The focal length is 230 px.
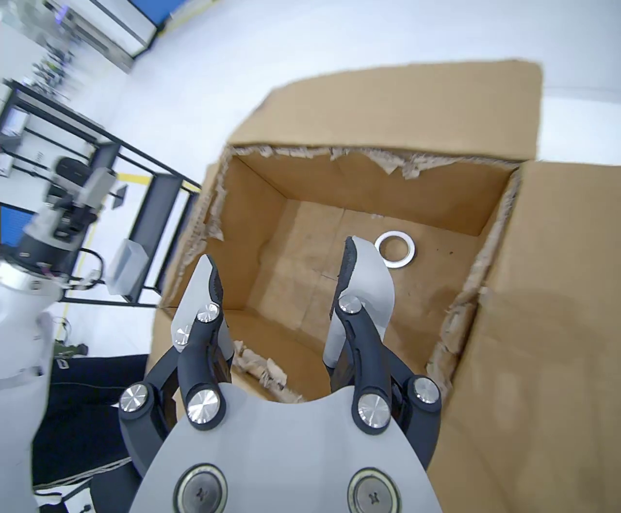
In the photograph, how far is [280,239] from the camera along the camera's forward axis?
16.32 inches

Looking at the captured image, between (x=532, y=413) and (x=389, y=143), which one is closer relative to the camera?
(x=532, y=413)

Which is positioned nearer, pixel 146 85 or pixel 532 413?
pixel 532 413

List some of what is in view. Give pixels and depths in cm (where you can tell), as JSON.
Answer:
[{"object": "black metal rack", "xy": [149, 196]}, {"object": "box", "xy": [389, 188], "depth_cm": 24.8}]

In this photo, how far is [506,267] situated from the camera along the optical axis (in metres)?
0.134

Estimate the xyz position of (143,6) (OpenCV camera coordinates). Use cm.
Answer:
(-215.7, -337.0, 286.8)

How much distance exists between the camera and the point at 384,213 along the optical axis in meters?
0.328

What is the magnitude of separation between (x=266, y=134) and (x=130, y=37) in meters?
4.799

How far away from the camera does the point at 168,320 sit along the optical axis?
27.4 centimetres

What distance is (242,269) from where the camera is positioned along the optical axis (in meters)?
0.383

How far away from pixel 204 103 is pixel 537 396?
2532 mm

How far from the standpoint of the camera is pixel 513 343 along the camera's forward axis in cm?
12.4

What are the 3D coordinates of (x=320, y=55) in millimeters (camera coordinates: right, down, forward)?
(130, -1248, 1431)

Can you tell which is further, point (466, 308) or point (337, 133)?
point (337, 133)

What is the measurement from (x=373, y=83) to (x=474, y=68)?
0.296ft

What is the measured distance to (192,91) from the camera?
2175 millimetres

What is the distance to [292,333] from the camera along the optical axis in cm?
36.5

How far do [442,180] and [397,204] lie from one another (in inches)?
3.35
